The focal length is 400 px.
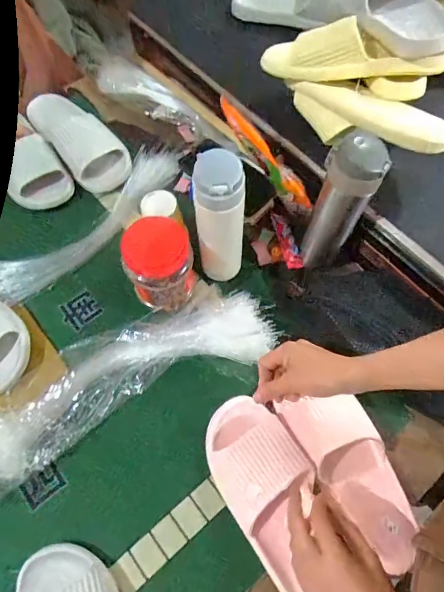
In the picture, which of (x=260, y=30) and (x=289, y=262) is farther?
(x=260, y=30)

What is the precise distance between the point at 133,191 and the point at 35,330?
29.1 cm

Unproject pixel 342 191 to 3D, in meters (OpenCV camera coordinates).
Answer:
(0.149, -0.130, 0.497)

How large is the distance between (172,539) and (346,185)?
19.08 inches

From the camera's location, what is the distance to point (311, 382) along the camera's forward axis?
0.444 m

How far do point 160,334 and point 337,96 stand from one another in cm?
43.0

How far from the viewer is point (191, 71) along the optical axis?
2.538 feet

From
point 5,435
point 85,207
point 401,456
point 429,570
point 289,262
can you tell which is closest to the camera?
point 429,570

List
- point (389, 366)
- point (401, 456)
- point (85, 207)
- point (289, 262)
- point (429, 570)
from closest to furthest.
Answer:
1. point (429, 570)
2. point (389, 366)
3. point (401, 456)
4. point (289, 262)
5. point (85, 207)

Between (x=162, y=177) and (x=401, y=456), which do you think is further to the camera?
(x=162, y=177)

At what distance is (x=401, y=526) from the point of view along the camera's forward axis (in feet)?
1.603

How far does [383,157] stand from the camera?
486mm

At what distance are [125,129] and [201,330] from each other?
0.473 metres

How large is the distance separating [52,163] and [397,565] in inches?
30.70

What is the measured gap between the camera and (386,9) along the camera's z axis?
1.972 feet

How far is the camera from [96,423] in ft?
1.801

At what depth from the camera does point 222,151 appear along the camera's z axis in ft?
1.517

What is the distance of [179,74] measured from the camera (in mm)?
799

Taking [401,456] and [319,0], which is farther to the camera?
[319,0]

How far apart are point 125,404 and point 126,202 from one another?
1.159ft

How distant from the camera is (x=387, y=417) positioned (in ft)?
1.876

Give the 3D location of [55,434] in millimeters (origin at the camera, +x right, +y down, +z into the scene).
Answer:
(-219, 181, 527)

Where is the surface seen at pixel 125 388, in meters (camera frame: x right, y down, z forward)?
(-0.136, 0.131, 0.566)
